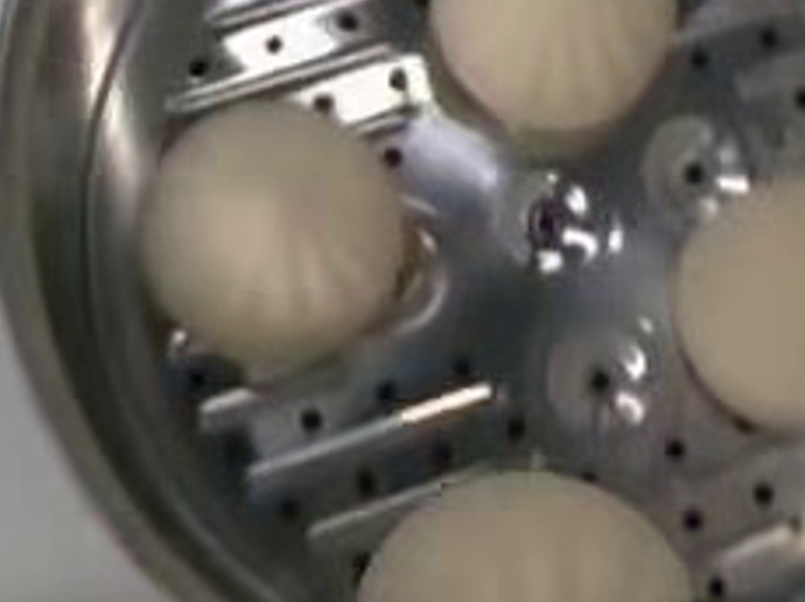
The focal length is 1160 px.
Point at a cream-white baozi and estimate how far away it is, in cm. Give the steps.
Location: (274, 208)
Edges: (177, 140), (365, 328)
Size in the image = √((365 - 177)² + (328 - 140)²) = 266 px
Actual size ≈ 7.5 cm
Distance from the camera = focal length × actual size / size in the image = 1160 × 7.5 / 266 = 32.7 cm
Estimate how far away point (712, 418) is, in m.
0.37
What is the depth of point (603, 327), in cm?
37.0
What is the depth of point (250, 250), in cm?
31.8
